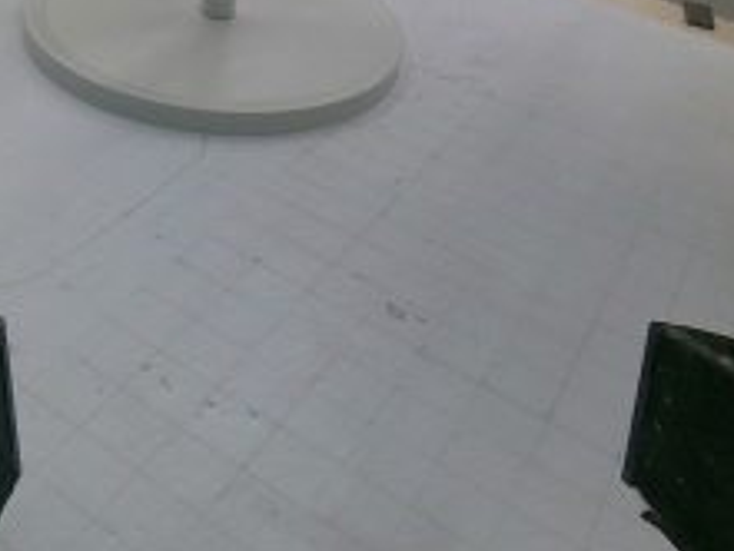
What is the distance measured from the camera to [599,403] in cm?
26.4

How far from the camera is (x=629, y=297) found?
311 millimetres

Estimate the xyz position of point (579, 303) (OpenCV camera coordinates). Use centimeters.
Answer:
(8.2, 1.2, 30.1)

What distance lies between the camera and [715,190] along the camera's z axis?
1.275ft

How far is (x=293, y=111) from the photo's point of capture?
13.41 inches

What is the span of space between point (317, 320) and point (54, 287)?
0.312 feet

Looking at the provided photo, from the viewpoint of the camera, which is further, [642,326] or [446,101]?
[446,101]

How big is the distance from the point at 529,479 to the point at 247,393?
0.303 ft

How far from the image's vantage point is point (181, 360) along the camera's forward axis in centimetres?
23.4

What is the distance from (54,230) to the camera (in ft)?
0.866

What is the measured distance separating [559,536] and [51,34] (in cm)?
31.6

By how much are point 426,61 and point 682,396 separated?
36.5cm

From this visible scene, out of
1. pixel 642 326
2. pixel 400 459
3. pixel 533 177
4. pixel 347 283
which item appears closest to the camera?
pixel 400 459

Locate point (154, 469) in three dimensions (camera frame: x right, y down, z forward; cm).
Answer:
(-6.2, 5.7, 20.2)

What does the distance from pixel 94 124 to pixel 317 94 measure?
107mm

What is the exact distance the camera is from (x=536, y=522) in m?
0.221

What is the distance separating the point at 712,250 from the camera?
1.143 ft

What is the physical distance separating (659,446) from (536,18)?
0.459m

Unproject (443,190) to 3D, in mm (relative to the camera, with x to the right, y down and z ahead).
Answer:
(33, -38, 339)

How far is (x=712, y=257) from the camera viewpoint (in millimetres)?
344

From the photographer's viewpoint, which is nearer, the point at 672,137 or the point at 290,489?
the point at 290,489

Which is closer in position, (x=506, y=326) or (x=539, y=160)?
(x=506, y=326)

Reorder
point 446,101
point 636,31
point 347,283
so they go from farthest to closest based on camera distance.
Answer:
point 636,31 > point 446,101 > point 347,283
